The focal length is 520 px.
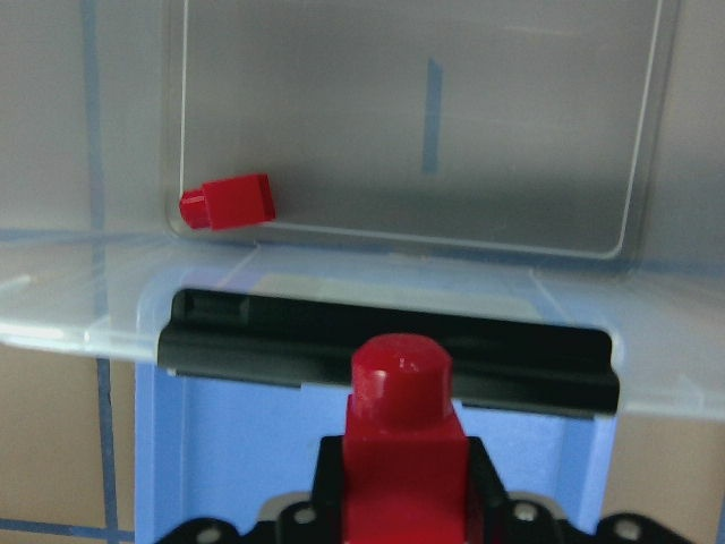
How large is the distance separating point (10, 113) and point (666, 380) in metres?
0.43

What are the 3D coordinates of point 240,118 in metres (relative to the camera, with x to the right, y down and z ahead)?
(-0.087, -0.105, 0.359)

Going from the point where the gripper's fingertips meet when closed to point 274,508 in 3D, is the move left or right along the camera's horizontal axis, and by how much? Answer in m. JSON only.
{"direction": "left", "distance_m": 0.033}

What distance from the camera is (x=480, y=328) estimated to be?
20.7cm

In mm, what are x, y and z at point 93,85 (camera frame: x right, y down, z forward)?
(-189, -129, 361)

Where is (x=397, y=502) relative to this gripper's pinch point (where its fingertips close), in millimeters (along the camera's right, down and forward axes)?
(-4, 5, -16)

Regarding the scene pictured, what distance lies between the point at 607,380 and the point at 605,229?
18.8 cm

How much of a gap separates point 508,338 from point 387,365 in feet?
0.25

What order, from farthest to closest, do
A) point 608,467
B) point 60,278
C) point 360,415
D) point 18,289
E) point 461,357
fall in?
point 608,467, point 60,278, point 18,289, point 461,357, point 360,415

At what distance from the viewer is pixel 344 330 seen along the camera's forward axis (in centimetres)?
20.9

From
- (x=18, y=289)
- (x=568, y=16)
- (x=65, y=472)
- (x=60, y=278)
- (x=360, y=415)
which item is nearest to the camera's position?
(x=360, y=415)

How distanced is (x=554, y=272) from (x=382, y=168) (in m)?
0.14

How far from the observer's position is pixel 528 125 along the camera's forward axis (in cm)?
35.1

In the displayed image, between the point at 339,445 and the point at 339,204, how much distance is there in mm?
238

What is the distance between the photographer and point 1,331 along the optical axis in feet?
0.71

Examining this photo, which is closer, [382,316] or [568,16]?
[382,316]

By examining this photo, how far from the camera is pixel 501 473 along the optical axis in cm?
39.3

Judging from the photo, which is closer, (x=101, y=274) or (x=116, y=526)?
(x=101, y=274)

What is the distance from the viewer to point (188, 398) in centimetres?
39.8

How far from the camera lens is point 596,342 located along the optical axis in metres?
0.21

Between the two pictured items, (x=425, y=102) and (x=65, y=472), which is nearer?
(x=425, y=102)

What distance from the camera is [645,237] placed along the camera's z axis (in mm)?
359

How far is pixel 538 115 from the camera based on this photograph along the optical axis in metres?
0.35

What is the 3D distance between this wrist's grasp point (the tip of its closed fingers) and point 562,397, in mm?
76

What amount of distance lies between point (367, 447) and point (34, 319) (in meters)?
0.16

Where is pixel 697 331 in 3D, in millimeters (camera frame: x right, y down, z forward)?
(166, 30, 263)

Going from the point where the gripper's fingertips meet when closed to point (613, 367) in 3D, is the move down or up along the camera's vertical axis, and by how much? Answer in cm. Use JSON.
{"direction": "up", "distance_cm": 1.9}
